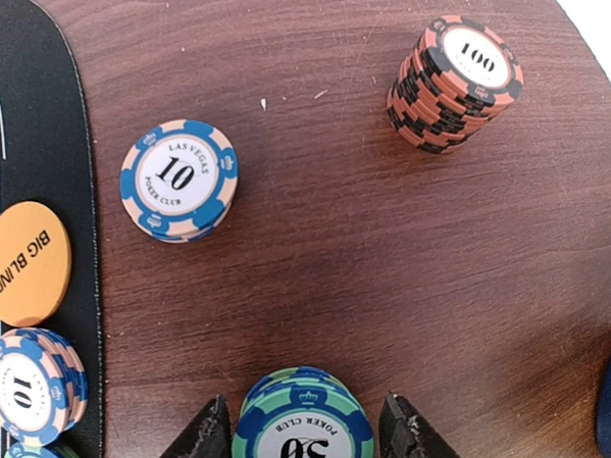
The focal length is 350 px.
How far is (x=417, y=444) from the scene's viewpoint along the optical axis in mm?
65

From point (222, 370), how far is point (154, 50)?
0.138m

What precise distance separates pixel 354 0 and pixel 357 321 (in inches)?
6.12

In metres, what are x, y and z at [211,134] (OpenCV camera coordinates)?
(-0.031, -0.031, 0.108)

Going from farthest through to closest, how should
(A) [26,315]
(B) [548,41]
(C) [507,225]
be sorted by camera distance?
(B) [548,41]
(C) [507,225]
(A) [26,315]

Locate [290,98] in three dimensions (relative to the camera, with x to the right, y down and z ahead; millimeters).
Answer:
(-6, -53, 133)

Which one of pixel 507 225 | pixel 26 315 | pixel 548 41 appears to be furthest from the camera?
pixel 548 41

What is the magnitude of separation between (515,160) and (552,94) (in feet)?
0.214

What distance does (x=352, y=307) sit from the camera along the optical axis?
11.6cm

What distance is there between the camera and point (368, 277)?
119 mm

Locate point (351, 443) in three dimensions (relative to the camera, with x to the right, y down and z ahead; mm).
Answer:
(13, 58, 81)

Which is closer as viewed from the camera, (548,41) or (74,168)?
(74,168)

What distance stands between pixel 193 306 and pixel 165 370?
25mm

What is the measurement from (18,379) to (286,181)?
121mm

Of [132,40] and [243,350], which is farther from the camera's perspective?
[132,40]

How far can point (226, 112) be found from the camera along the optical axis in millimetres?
129

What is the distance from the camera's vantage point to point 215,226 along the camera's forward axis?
4.57 inches

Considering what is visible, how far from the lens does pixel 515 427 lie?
0.358 ft

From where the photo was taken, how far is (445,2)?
0.161 meters

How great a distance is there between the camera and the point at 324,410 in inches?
3.25

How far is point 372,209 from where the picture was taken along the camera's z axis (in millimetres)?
125

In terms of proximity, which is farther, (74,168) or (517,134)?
(517,134)
